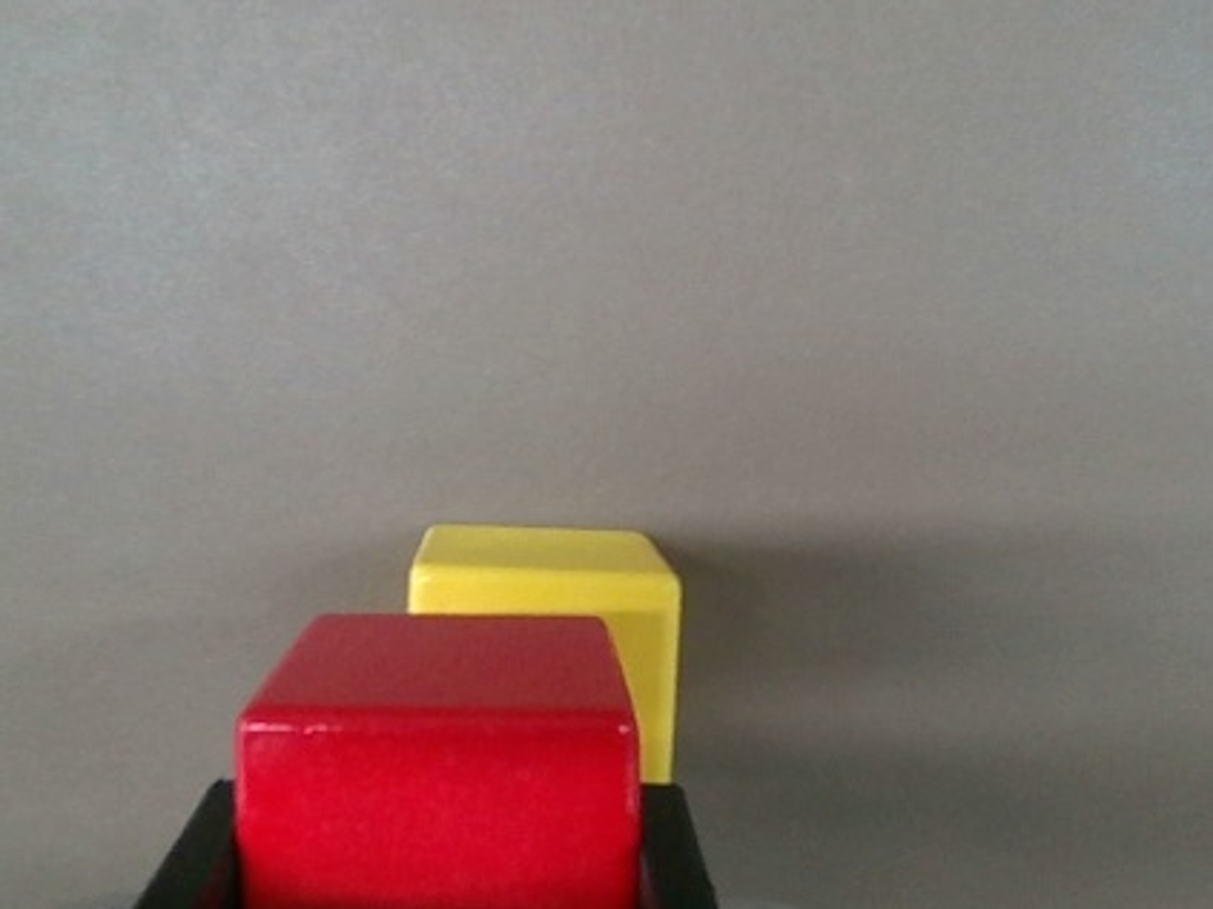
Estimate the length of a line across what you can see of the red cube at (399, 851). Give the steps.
Physical span ≈ 5.0 cm
Opposite edges: (239, 851), (640, 851)
Span in the image = 640 - 239 = 401 px
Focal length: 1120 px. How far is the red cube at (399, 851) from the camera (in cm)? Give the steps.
Distance = focal length · physical span / span in the image = 1120 · 5.0 / 401 = 14.0 cm
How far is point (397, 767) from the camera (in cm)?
13.8
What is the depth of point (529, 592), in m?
0.20
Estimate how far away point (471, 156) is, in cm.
24.3
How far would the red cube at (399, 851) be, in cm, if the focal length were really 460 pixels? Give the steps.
Distance = focal length · physical span / span in the image = 460 · 5.0 / 401 = 5.7 cm
